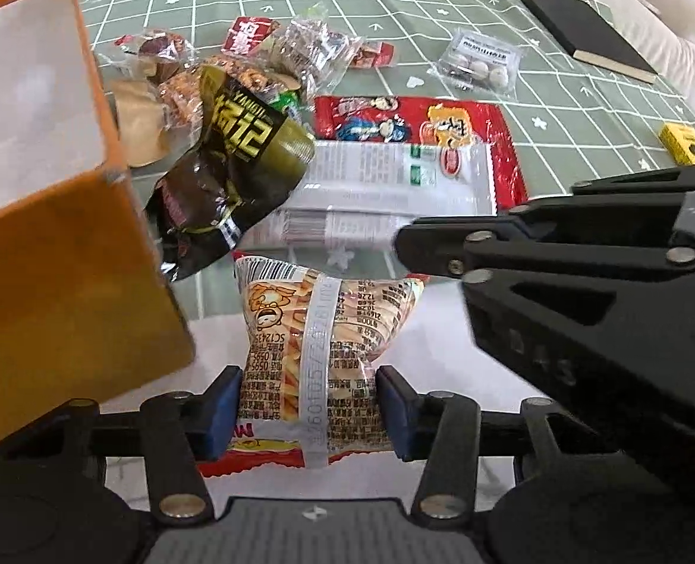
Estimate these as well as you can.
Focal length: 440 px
(1) point x=157, y=84 vs point x=170, y=172, which is further away
Solution: point x=157, y=84
(2) Depth to point x=664, y=216, please.
Solution: 10 cm
(3) Guess how far point x=131, y=346 is from the lens.
Solution: 14 cm
(4) Tell me how far into the scene point x=325, y=32 sits, measured from the camera.
Solution: 27 cm
